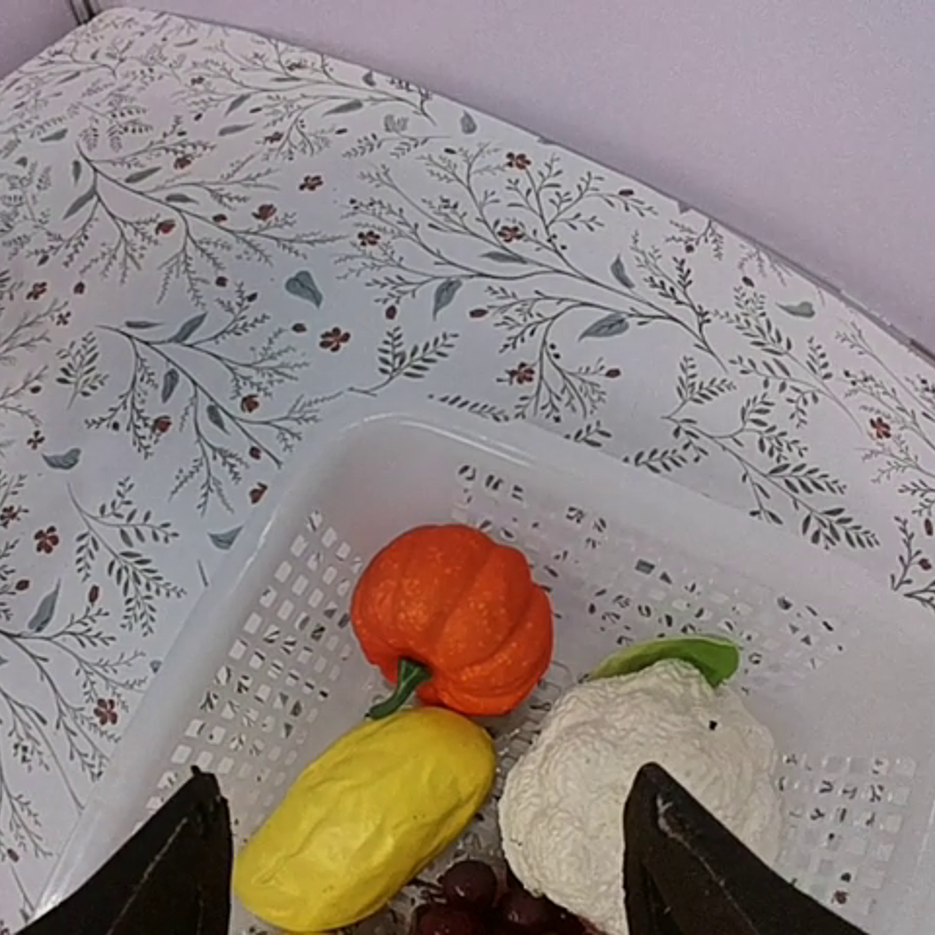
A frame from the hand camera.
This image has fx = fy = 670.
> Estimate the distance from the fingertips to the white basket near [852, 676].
The gap is 20 cm.
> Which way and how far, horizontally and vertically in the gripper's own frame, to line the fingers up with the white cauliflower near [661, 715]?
Shift 8 cm right and 8 cm down.
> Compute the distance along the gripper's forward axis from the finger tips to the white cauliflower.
Around 9 cm forward.
